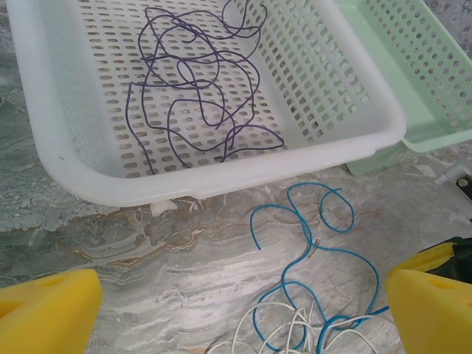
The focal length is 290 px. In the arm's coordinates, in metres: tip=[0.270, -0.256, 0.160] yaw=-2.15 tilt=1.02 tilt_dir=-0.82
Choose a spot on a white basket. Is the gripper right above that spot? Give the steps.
White basket: pixel (325, 96)
Going straight down, the gripper lands at: (172, 318)
Offset right in the image ≈ 0.119 m
Offset up in the image ≈ 0.201 m
Image right, in the arm's axes = (cos(yaw), sin(yaw)) = (cos(-2.15), sin(-2.15)) = (-0.547, -0.837)
Image up, in the arm's axes = (-sin(yaw), cos(yaw)) = (0.837, -0.547)
Move = offset right × image right + offset up × image up = 0.119 × (-0.547, -0.837) + 0.201 × (0.837, -0.547) = (0.103, -0.210) m
New position = tip + move = (0.270, -0.256) + (0.103, -0.210) = (0.373, -0.466) m
Length of the move = √(0.103² + (-0.210)²) = 0.234 m
Lined up (within 0.02 m)? 0.234 ≥ 0.02, so no
